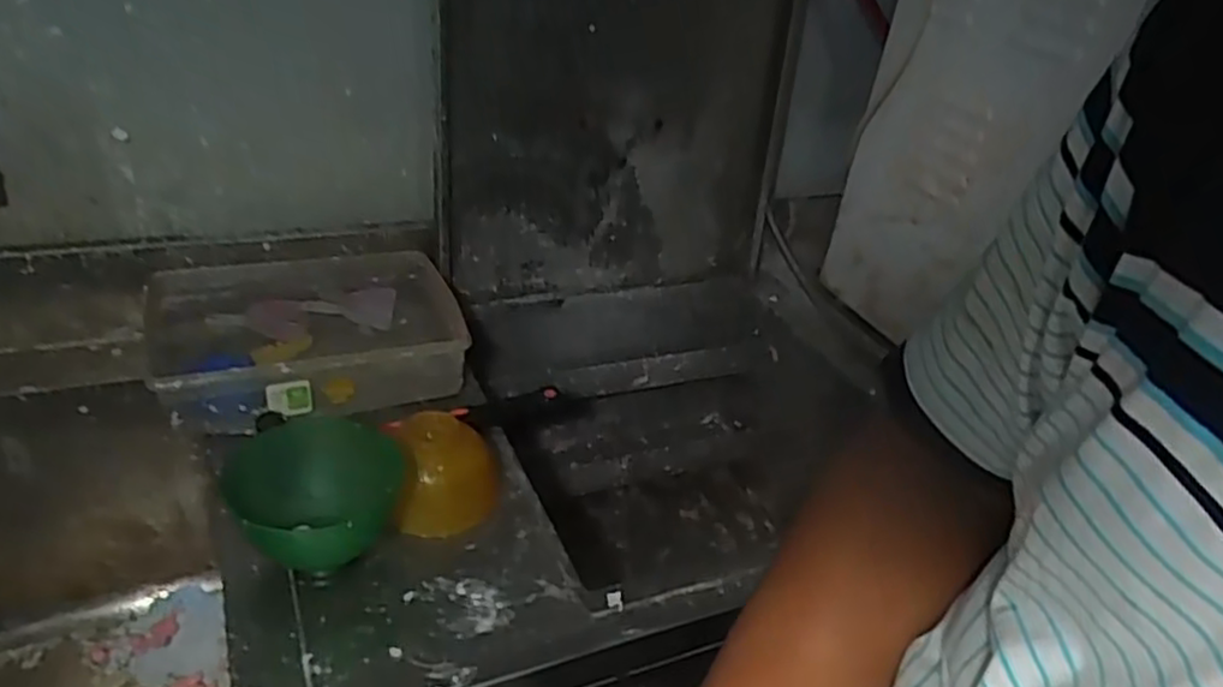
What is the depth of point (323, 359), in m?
0.767
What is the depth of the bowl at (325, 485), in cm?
59.8
